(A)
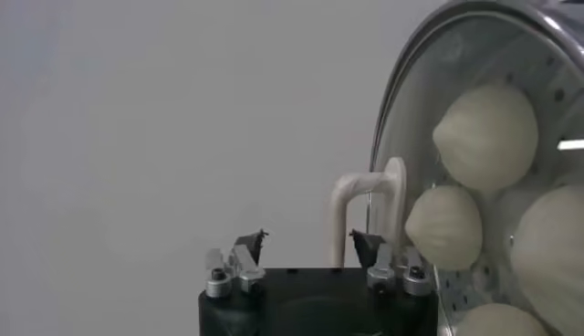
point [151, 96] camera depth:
18.7 inches
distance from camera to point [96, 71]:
18.8 inches
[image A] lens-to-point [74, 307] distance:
19.6 inches
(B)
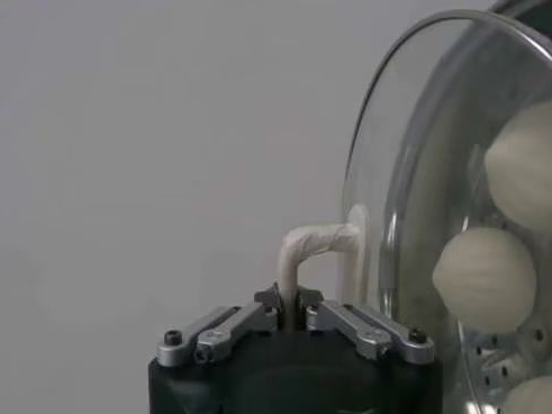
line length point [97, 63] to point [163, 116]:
4.2 inches
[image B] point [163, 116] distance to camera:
18.0 inches
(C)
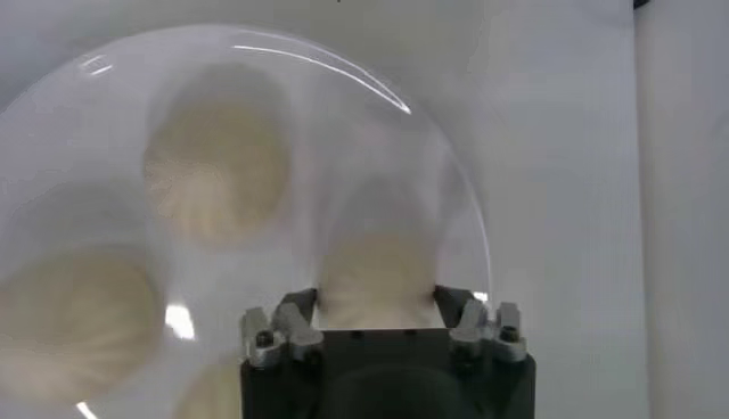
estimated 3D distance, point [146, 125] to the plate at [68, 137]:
1.6 inches
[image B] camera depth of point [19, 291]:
18.5 inches
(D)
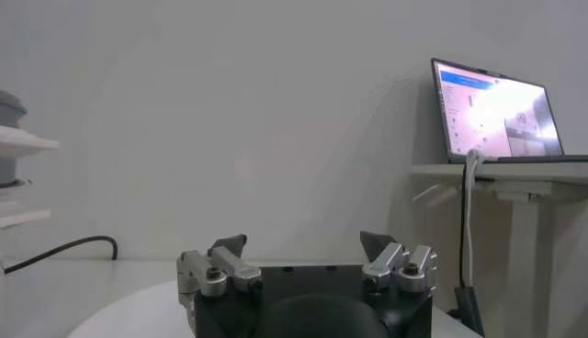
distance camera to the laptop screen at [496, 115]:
26.9 inches
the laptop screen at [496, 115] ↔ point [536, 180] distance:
10.7 inches
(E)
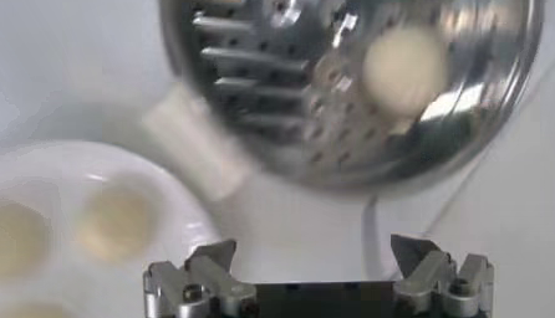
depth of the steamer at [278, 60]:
13.5 inches
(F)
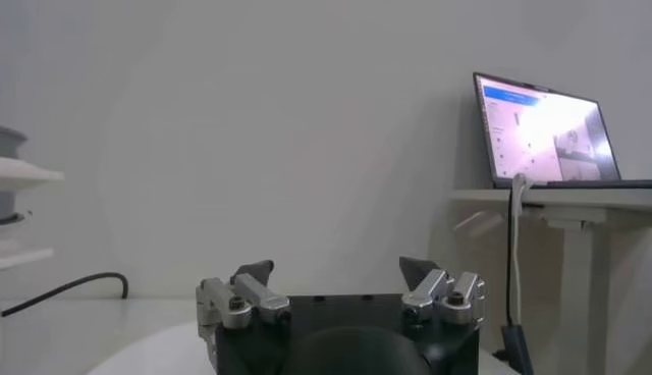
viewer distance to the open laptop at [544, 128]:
27.3 inches
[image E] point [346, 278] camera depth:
21.3 inches
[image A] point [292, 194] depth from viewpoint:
19.0 inches
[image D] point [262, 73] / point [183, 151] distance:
8.4 inches
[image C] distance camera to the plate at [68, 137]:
8.3 inches
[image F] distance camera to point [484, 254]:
24.8 inches
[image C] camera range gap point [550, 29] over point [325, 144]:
1.6 inches
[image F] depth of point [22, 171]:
9.0 inches
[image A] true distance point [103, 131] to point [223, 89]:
8.1 inches
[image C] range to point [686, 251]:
10.8 inches
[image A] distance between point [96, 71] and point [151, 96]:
3.9 inches
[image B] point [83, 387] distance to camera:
18.7 inches
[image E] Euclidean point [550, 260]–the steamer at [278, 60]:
21.7 inches
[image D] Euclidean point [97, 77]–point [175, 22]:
6.5 inches
